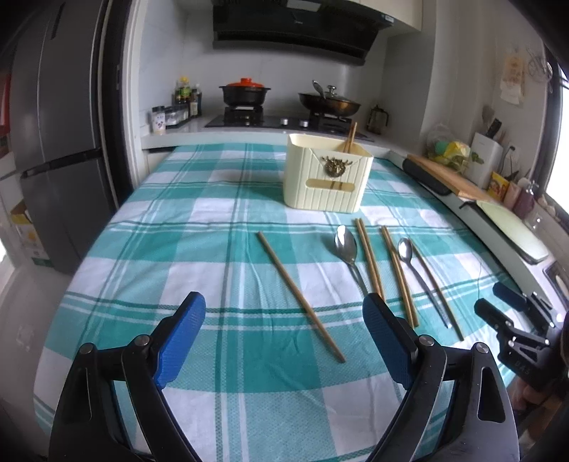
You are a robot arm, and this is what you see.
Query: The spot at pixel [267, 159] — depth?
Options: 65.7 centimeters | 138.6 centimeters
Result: 65.7 centimeters
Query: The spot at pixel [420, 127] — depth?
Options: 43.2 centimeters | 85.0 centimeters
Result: 85.0 centimeters
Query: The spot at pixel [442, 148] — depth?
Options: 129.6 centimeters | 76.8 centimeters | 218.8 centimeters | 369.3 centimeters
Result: 76.8 centimeters
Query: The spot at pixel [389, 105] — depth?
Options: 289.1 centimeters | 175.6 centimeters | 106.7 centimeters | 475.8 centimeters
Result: 106.7 centimeters
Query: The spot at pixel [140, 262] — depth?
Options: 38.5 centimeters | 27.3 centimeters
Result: 27.3 centimeters
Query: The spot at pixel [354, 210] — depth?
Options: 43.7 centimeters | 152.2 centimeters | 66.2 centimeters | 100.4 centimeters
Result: 43.7 centimeters
